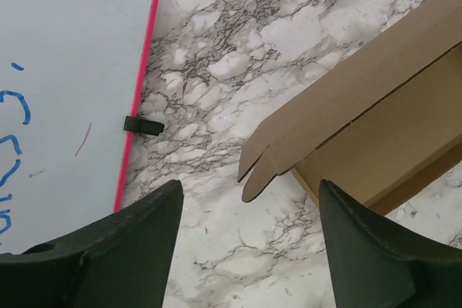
With the gripper as reference, the black clip sits to the left.
Relative to the end effector, the whiteboard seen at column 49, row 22 falls on the left.
To line up with the box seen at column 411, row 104, the gripper must shift right.
Counting only the direction the gripper points, the box is ahead of the jaw tips by 14.7 centimetres.
From where the picture was taken, the black clip is about 28.3 centimetres away.
